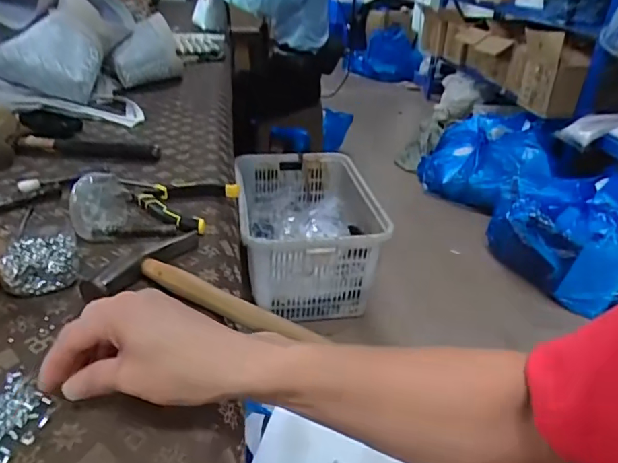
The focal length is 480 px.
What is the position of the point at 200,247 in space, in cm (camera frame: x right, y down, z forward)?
(-12.3, 1.9, 54.8)

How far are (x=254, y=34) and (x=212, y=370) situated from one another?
267.4cm

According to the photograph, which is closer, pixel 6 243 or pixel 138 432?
pixel 138 432

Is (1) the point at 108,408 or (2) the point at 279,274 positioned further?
(2) the point at 279,274

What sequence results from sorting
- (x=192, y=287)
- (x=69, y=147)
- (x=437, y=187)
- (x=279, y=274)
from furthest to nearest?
(x=437, y=187) → (x=279, y=274) → (x=69, y=147) → (x=192, y=287)

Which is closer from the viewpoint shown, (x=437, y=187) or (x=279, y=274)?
(x=279, y=274)

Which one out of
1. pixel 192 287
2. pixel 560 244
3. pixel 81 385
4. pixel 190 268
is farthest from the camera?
pixel 560 244

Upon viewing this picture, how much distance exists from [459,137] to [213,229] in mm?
2203

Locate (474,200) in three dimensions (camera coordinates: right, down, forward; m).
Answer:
(0.779, -0.144, 2.270)

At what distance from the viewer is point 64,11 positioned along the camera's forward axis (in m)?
0.981

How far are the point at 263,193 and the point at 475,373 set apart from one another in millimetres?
1552

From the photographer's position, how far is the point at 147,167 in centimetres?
73.1

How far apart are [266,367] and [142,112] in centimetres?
73.1

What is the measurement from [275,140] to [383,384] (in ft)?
6.112

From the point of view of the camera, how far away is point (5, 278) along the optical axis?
445 millimetres

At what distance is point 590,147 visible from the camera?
2114 millimetres

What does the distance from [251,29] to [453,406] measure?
270.0 centimetres

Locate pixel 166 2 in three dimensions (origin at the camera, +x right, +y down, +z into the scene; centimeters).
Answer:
(-74.1, -119.3, 251.7)

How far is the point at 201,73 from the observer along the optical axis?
3.915 feet

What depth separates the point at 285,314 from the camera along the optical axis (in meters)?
1.522

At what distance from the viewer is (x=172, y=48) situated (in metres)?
1.094

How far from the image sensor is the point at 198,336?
12.41 inches

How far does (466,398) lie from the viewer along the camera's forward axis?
1.050 ft
